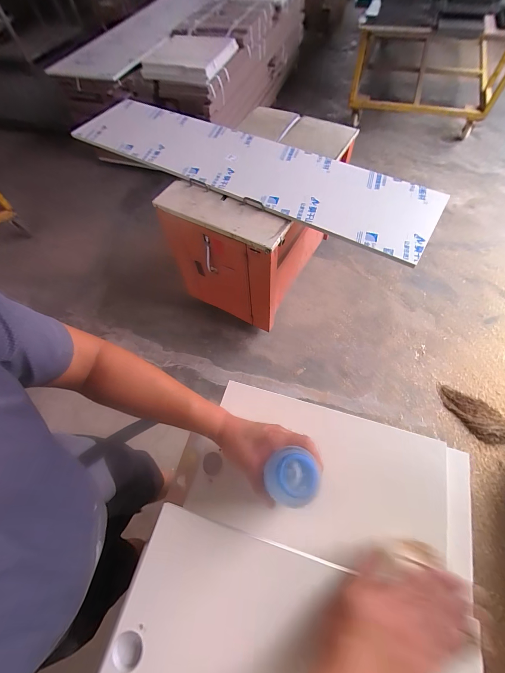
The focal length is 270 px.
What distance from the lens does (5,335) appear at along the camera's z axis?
0.28m

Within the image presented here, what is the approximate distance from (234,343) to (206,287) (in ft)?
1.33

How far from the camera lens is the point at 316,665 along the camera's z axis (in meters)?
0.28

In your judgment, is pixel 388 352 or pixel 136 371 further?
pixel 388 352

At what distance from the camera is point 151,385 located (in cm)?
42.3

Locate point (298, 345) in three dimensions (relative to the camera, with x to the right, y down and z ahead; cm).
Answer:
(29.3, 5.6, 174.1)

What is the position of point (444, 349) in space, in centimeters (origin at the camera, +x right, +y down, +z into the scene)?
(121.4, 7.9, 172.3)

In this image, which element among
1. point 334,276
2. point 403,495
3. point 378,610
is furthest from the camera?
point 334,276

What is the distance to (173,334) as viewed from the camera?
1883mm

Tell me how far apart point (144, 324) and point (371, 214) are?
1659 mm

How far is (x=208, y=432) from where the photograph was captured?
1.374 ft

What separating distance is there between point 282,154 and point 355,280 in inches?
39.84

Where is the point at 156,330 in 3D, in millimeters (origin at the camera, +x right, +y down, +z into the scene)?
(-689, -44, 1958)

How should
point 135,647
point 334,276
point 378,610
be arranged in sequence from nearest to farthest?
point 378,610, point 135,647, point 334,276

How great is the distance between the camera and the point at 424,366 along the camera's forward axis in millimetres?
1667

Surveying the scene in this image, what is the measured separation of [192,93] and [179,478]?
253.8 cm

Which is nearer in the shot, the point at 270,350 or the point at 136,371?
the point at 136,371

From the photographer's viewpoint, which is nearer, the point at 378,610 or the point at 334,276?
the point at 378,610

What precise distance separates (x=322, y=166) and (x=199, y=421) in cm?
126.9

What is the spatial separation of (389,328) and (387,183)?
923mm

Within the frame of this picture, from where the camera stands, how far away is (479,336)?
1778 millimetres

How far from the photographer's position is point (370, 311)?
185.0 centimetres

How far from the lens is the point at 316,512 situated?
472mm
